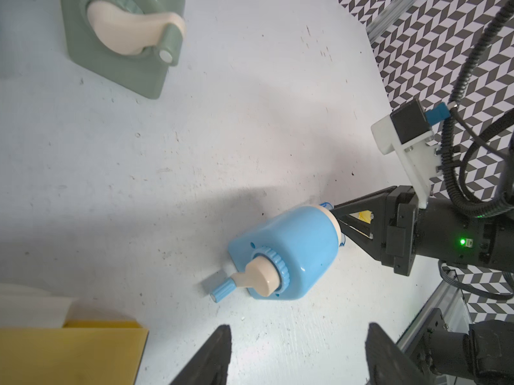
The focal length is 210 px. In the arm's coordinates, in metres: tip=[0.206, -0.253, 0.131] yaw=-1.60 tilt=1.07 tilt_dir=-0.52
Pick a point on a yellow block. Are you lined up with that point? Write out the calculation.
Yellow block: pixel (50, 352)
Spot straight below the gripper: (196, 320)
Error right in the image ≈ -0.078 m
Error up in the image ≈ -0.008 m
Image right, in the arm's axes = (cos(yaw), sin(yaw)) = (cos(-1.60), sin(-1.60)) = (-0.029, -1.000)
Image up, in the arm's axes = (-sin(yaw), cos(yaw)) = (1.000, -0.029)
Move = error right × image right + error up × image up = -0.078 × (-0.029, -1.000) + (-0.008) × (1.000, -0.029) = (-0.006, 0.078) m
New position = tip + move = (0.206, -0.253) + (-0.006, 0.078) = (0.200, -0.175) m
Length of the move = √((-0.006)² + 0.078²) = 0.078 m
Lined up (within 0.02 m)? 0.078 ≥ 0.02, so no
